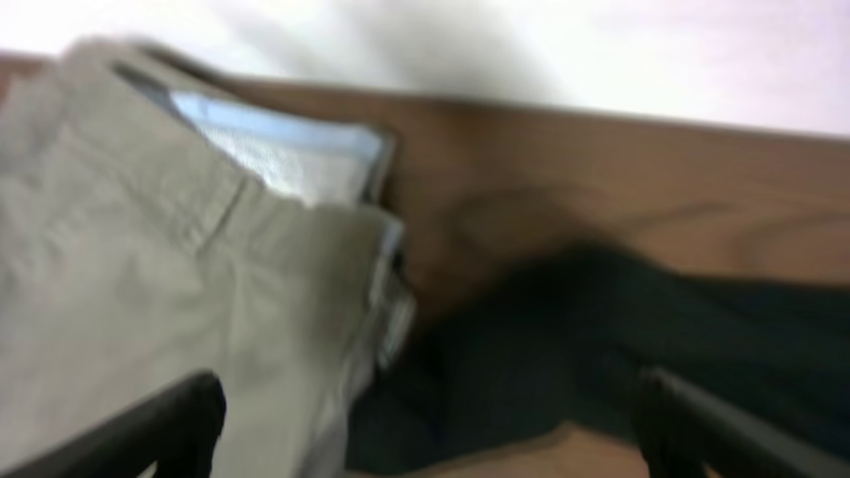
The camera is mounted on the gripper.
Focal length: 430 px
[INFO] forward gap from fingertips along the tool axis to the black cloth at (526, 364): 5.3 in
[INFO] the black cloth at (526, 364) lateral side vs the fingertips: right
